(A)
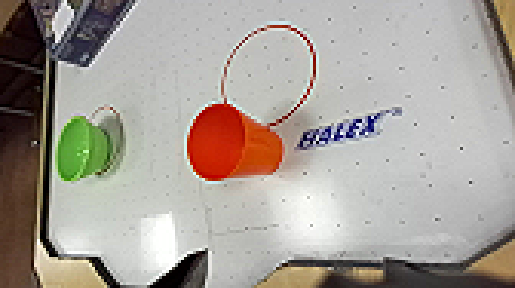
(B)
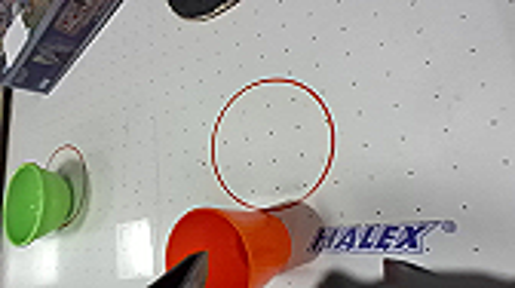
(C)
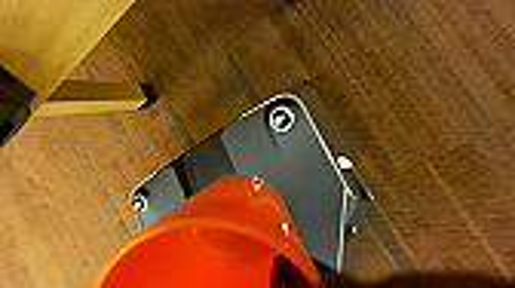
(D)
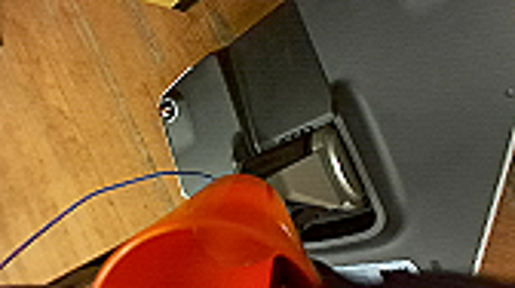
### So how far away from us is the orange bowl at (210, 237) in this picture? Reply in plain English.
5.4 in, roughly.

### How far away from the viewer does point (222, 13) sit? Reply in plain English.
Looks like 32.4 in.

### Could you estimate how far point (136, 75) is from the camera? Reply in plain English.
That's 42.5 in.

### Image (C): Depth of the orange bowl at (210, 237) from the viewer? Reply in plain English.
About 6.5 in from the camera.

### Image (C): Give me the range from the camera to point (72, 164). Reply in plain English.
Roughly 54.5 in from the viewpoint.

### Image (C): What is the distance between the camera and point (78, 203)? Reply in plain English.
Maybe 56.0 in.

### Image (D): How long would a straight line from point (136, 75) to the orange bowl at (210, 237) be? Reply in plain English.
My estimate is 42.8 in.

